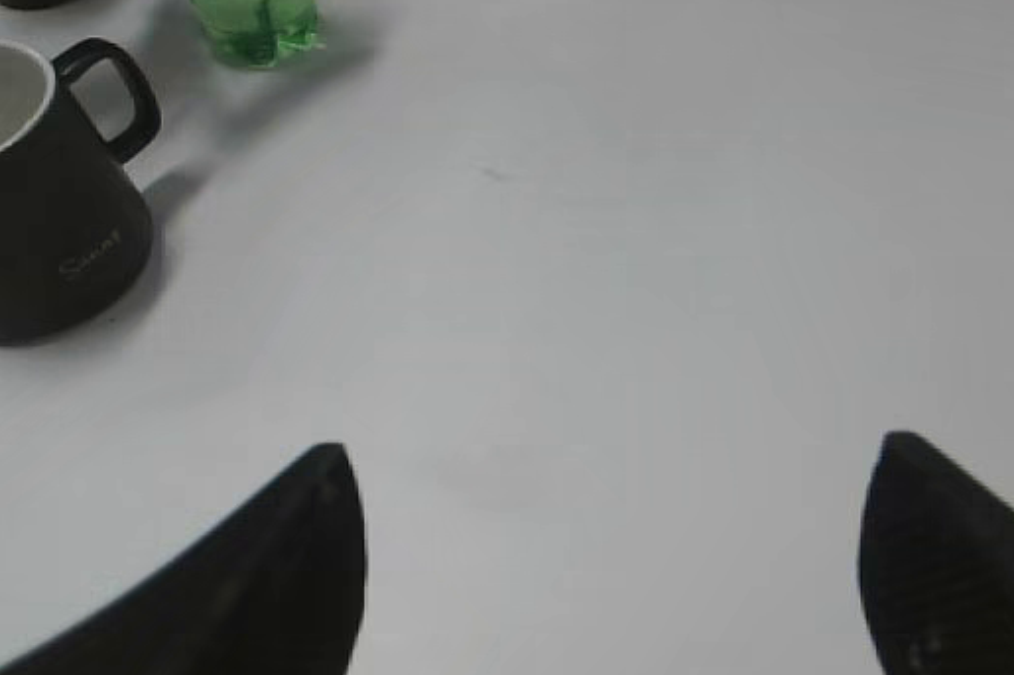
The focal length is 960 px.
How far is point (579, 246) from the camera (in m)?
0.43
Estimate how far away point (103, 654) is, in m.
0.07
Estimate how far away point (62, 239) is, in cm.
37.1
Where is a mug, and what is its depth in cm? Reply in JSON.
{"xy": [63, 211], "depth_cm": 36.7}
